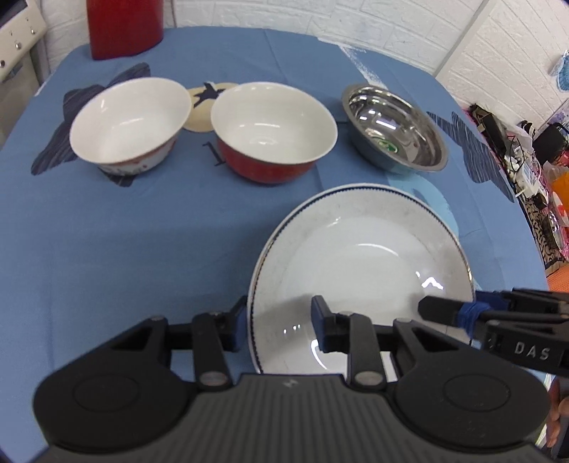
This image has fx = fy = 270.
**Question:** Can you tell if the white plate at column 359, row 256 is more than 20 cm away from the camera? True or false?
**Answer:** false

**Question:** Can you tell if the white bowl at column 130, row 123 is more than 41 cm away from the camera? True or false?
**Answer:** false

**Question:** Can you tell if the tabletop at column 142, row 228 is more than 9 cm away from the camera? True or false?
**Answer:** true

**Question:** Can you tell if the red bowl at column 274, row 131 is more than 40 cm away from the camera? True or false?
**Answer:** false

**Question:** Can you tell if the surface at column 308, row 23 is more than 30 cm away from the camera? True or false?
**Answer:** true

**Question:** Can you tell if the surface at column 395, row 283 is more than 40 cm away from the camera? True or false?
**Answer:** false

